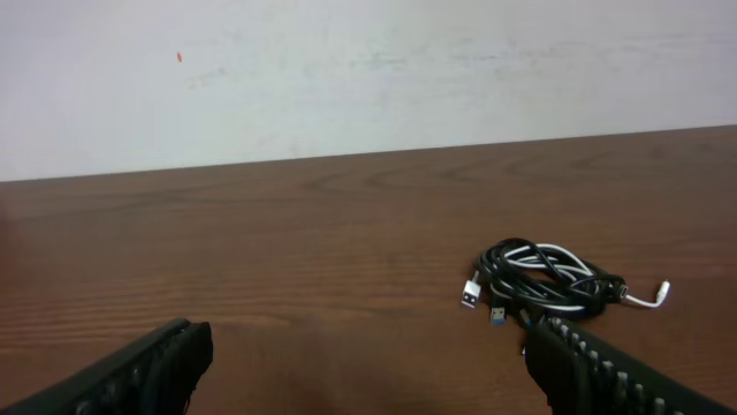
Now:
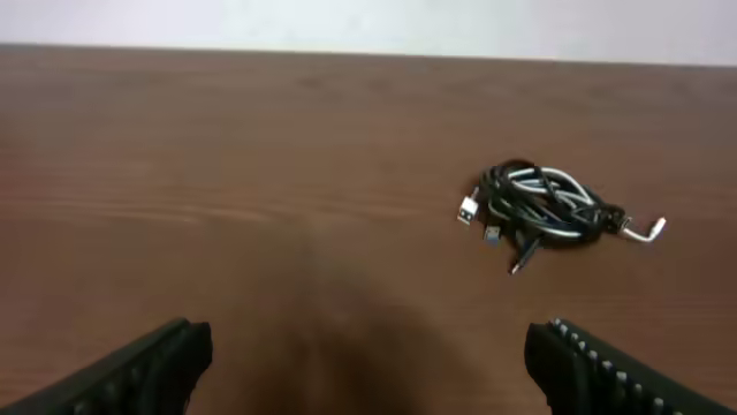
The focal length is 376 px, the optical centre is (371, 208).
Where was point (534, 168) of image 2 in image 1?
[530, 245]
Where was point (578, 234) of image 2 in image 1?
[581, 308]
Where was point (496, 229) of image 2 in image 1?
[501, 310]
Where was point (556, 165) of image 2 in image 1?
[552, 240]
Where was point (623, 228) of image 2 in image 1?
[625, 297]
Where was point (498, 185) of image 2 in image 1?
[494, 266]
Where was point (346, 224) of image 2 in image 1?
[353, 319]
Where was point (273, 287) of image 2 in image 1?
[284, 392]
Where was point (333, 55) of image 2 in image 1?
[332, 159]
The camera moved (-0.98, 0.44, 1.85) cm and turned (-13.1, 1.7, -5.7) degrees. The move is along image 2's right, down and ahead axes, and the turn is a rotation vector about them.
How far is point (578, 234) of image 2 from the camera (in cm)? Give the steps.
In image 1: (581, 308)
Lens distortion: small
With the camera's turn undone = (581, 308) rotated by (13.1, -1.7, 5.7) degrees = (553, 238)
Disparity in x = 553 - 578 = -25 px
Pixels from centre = 553 - 371 = 182 px
Depth = (focal length * move right - pixels from centre * move ahead) / disparity = (376 * (-0.98) - 182 * 1.85) / (-25) = (-368.48 - 336.7) / (-25) = -705.18 / (-25) = 28.2 cm
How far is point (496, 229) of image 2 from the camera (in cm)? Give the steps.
In image 1: (501, 310)
Lens distortion: small
With the camera's turn undone = (501, 310) rotated by (13.1, -1.7, 5.7) degrees = (478, 232)
Disparity in x = 478 - 496 = -18 px
Pixels from centre = 478 - 371 = 107 px
Depth = (focal length * move right - pixels from centre * move ahead) / disparity = (376 * (-0.98) - 107 * 1.85) / (-18) = (-368.48 - 197.95) / (-18) = -566.43 / (-18) = 31.5 cm
